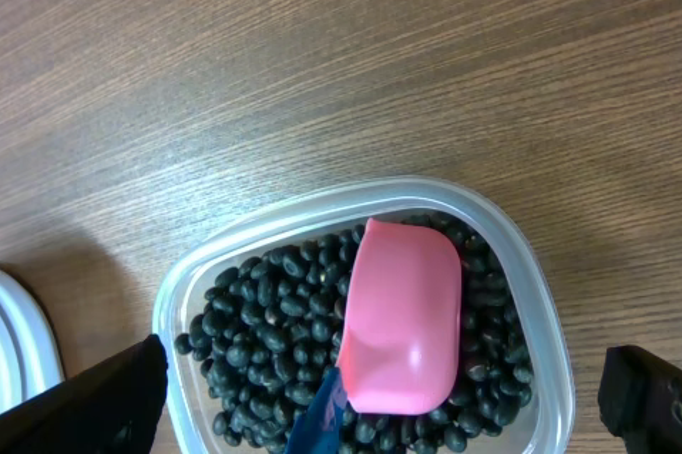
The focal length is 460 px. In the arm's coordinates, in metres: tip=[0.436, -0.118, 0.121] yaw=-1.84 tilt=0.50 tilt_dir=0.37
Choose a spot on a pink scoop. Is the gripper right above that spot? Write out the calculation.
Pink scoop: at (400, 339)
Going straight down, the gripper lands at: (459, 285)
Gap right in the image ≈ -0.016 m
Gap up in the image ≈ -0.016 m
Image right, in the arm's axes = (cos(yaw), sin(yaw)) = (cos(-1.84), sin(-1.84)) = (-0.266, -0.964)
Image up, in the arm's axes = (-sin(yaw), cos(yaw)) = (0.964, -0.266)
Move = gap right × image right + gap up × image up = -0.016 × (-0.266, -0.964) + (-0.016) × (0.964, -0.266) = (-0.011, 0.020) m
Goal = tip + move = (0.436, -0.118) + (-0.011, 0.020) = (0.425, -0.098) m
Distance to move = √((-0.011)² + 0.020²) = 0.023 m
Lined up (within 0.02 m)? 0.023 ≥ 0.02, so no
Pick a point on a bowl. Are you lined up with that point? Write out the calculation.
Bowl: at (315, 214)
Going straight down, the gripper lands at: (459, 285)
Gap right in the image ≈ -0.054 m
Gap up in the image ≈ 0.026 m
Image right, in the arm's axes = (cos(yaw), sin(yaw)) = (cos(-1.84), sin(-1.84)) = (-0.266, -0.964)
Image up, in the arm's axes = (-sin(yaw), cos(yaw)) = (0.964, -0.266)
Move = gap right × image right + gap up × image up = -0.054 × (-0.266, -0.964) + 0.026 × (0.964, -0.266) = (0.039, 0.045) m
Goal = tip + move = (0.436, -0.118) + (0.039, 0.045) = (0.475, -0.073) m
Distance to move = √(0.039² + 0.045²) = 0.060 m
Lined up (within 0.02 m)? 0.060 ≥ 0.02, so no
